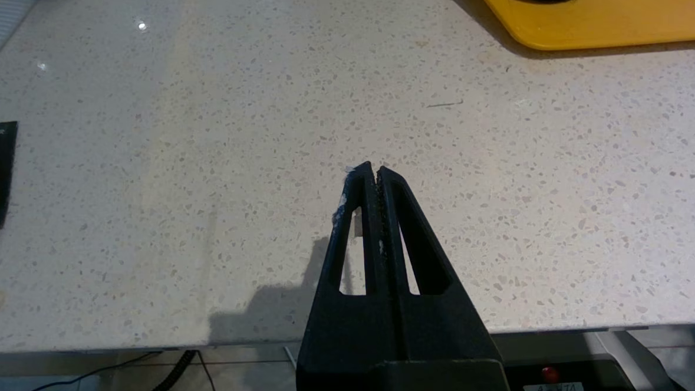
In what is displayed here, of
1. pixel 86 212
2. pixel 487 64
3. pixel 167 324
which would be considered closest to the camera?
pixel 167 324

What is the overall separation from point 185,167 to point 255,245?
77 mm

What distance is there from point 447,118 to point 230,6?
210 millimetres

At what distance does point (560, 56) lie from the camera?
0.28 m

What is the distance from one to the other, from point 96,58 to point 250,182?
183 mm

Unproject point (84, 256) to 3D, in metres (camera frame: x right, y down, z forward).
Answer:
(-0.166, 0.038, 0.233)

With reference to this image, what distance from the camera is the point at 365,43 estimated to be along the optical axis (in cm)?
29.7

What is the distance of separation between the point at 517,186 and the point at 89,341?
272 mm

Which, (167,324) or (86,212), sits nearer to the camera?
(167,324)

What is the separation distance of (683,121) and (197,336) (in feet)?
1.11

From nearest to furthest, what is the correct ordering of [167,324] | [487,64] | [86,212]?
[167,324]
[86,212]
[487,64]

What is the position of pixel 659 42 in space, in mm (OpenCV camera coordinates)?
(222, -109, 272)

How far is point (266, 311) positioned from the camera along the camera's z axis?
0.22 meters

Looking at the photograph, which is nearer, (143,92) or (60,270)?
(60,270)

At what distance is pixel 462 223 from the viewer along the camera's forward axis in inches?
9.16

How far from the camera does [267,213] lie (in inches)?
9.46

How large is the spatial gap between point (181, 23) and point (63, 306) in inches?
9.21

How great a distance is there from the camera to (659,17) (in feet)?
0.97

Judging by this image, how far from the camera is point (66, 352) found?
0.707 feet

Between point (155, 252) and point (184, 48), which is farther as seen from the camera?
point (184, 48)

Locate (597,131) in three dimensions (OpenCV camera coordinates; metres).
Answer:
(0.167, -0.043, 0.256)

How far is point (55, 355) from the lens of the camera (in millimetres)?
219

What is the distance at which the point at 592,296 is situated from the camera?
8.39 inches
